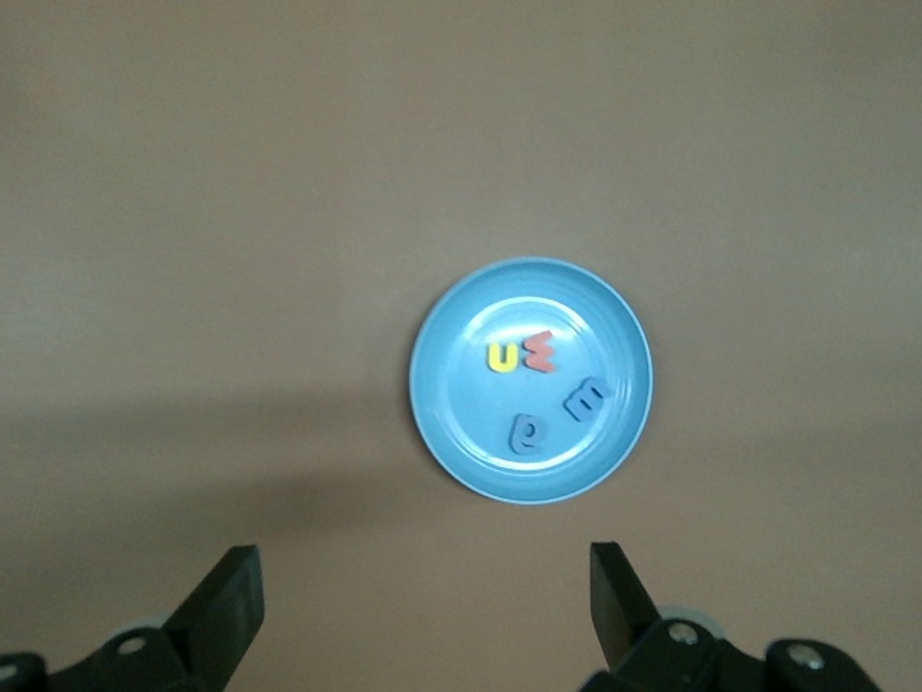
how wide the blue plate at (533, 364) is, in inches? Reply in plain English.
The true width of the blue plate at (533, 364) is 7.7 in.
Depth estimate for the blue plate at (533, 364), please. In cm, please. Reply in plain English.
The blue plate at (533, 364) lies at roughly 46.1 cm from the camera.
